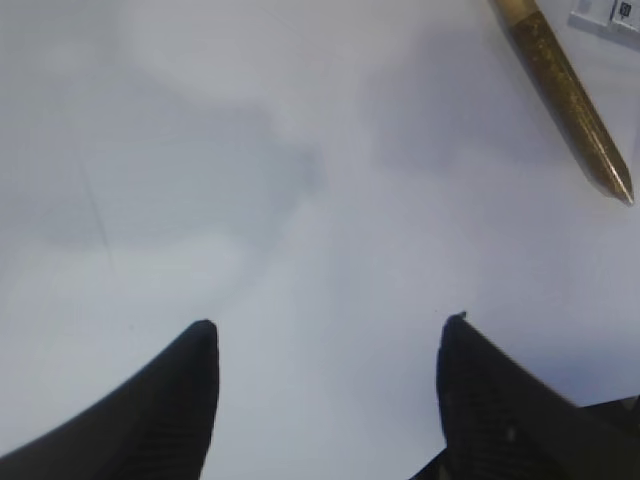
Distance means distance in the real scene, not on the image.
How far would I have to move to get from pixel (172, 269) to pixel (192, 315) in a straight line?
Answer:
2.4 centimetres
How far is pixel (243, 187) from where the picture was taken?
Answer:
22.9 centimetres
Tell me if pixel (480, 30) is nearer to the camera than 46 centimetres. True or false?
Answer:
true
